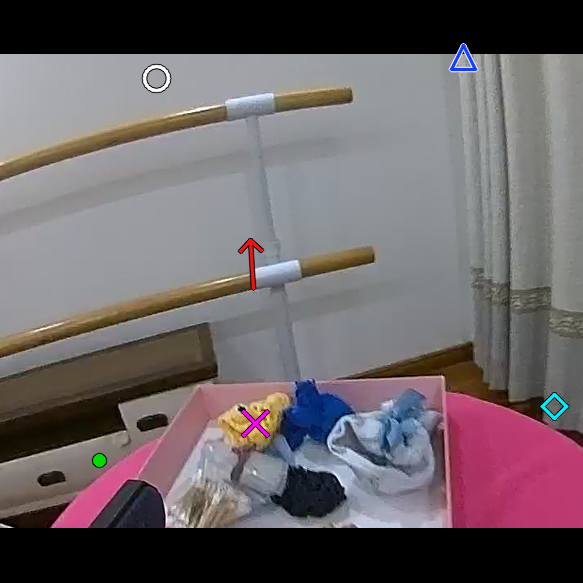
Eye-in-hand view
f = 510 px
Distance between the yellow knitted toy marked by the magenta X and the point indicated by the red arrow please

From the yellow knitted toy marked by the magenta X to the point indicated by the red arrow it is 1.34 metres.

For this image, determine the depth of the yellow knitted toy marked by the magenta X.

From the viewpoint of this photo, the yellow knitted toy marked by the magenta X is 0.51 metres away.

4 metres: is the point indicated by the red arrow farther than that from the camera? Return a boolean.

false

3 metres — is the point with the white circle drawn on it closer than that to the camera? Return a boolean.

true

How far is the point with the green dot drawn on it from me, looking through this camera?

The range from the camera to the point with the green dot drawn on it is 1.48 metres.

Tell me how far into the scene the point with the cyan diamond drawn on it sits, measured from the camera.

The depth of the point with the cyan diamond drawn on it is 1.48 metres.

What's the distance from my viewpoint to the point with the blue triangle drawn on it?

The distance from the camera to the point with the blue triangle drawn on it is 1.52 metres.

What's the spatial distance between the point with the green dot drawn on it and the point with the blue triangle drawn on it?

Straight-line distance, the point with the green dot drawn on it to the point with the blue triangle drawn on it: 1.78 metres.

